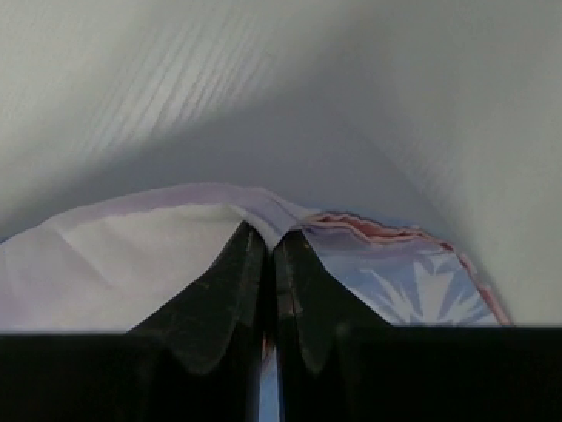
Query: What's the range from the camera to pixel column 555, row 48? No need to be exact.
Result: 24 centimeters
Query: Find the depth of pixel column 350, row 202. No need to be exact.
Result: 26 centimeters
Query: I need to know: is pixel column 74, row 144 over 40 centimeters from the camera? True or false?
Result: false
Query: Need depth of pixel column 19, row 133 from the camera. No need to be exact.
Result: 26 centimeters
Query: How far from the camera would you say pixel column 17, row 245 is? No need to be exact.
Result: 26 centimeters
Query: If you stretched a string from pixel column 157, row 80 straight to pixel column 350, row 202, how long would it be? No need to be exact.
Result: 10 centimeters
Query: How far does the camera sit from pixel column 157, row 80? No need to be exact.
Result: 25 centimeters
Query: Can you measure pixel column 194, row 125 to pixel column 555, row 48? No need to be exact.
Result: 15 centimeters
